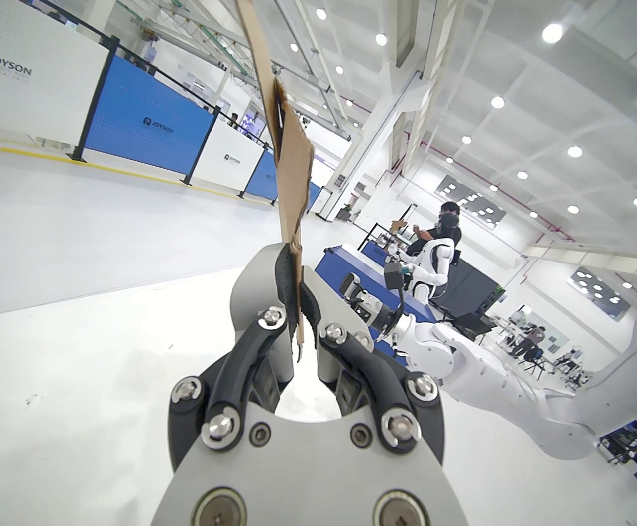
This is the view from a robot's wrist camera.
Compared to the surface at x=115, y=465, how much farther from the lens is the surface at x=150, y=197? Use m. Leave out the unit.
2.25

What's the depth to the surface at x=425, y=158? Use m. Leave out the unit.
6.60

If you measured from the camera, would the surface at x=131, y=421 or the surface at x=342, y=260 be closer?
surface at x=131, y=421

